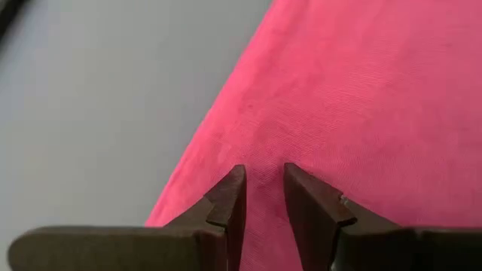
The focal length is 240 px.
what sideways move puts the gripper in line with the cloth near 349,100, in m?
right by 0.039 m

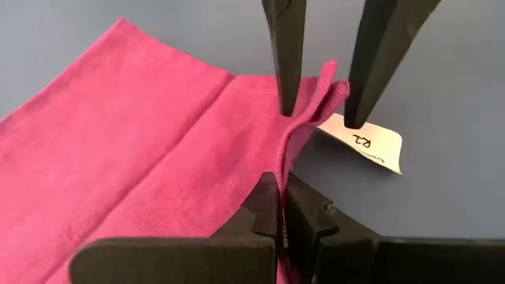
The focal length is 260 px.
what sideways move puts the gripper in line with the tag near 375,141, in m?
right by 0.054 m

